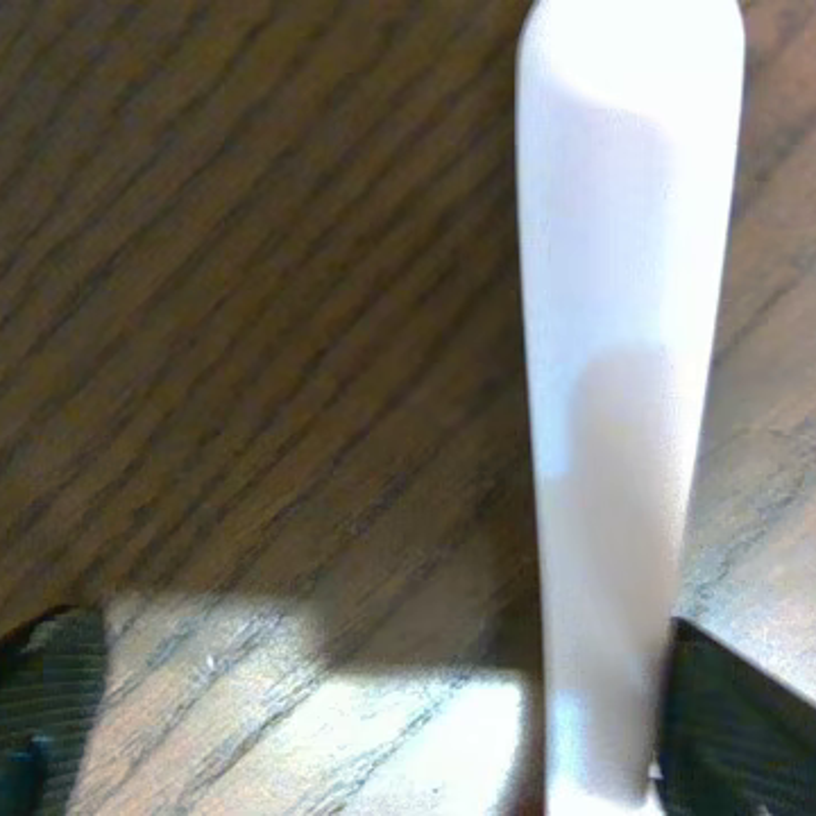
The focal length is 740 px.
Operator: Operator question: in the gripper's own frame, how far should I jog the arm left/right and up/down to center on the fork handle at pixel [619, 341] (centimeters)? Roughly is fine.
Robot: 3 cm to the right, 4 cm up
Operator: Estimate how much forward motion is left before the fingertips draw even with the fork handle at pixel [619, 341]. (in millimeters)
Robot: 6 mm
